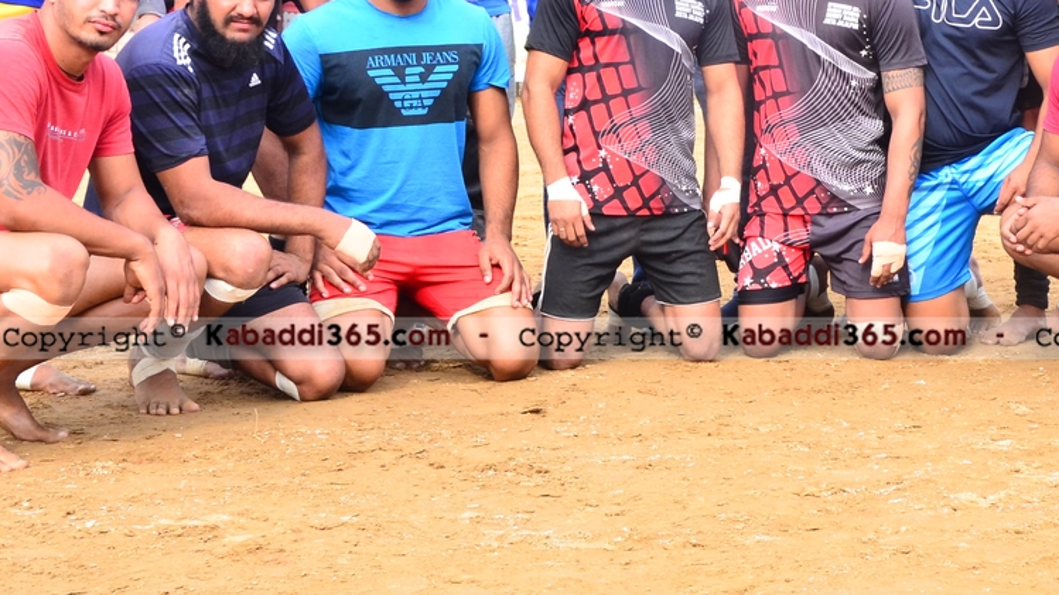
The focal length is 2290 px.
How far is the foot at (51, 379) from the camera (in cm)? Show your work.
Edge pixels: (16, 379), (97, 390)
Physical size ≈ 19.2 cm
Apparent size = √((97 − 16)² + (390 − 379)²) = 82 px
Distance from the camera = focal length × physical size ÷ apparent size = 2290 × 19.2 ÷ 82 = 536.2 cm
